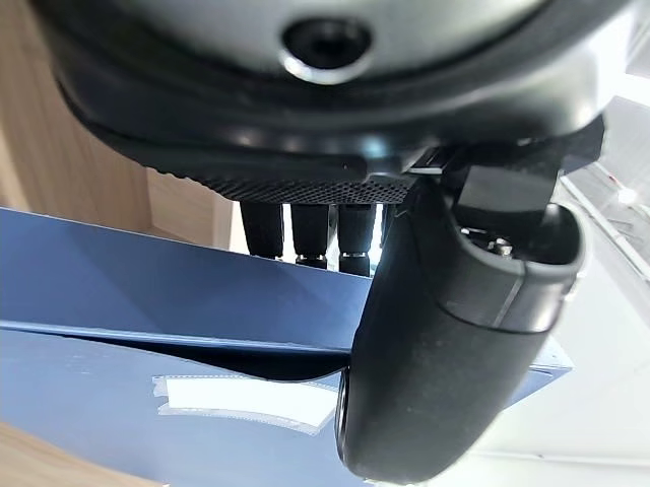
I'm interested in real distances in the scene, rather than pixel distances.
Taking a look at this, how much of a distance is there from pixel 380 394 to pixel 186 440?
0.451 feet

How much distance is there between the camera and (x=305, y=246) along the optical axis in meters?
0.13

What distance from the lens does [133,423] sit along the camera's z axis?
148mm

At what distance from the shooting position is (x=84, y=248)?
100 mm

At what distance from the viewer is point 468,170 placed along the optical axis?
53mm

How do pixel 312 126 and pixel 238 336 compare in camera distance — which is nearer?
pixel 312 126

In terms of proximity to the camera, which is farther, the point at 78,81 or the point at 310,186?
the point at 310,186

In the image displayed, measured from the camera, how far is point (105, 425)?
0.15 meters

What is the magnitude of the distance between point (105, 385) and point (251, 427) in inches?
2.56

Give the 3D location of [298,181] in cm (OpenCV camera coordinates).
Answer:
(-0.9, -1.6, 6.5)

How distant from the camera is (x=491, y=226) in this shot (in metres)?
0.06

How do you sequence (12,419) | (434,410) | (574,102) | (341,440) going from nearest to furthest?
1. (574,102)
2. (434,410)
3. (341,440)
4. (12,419)

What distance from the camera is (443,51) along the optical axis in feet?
0.14

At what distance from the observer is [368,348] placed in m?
0.08

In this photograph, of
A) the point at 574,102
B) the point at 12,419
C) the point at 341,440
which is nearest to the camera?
the point at 574,102

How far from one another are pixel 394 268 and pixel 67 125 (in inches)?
26.26

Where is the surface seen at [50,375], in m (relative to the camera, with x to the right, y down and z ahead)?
(-0.104, 0.043, 0.110)

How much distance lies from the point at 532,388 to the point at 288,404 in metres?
0.10

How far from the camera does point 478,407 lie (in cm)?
6.8

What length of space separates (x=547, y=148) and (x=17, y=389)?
184 mm

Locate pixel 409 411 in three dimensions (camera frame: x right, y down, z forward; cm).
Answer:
(1.7, 3.7, 7.4)

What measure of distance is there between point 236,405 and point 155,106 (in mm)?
119

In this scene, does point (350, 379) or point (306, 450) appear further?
point (306, 450)
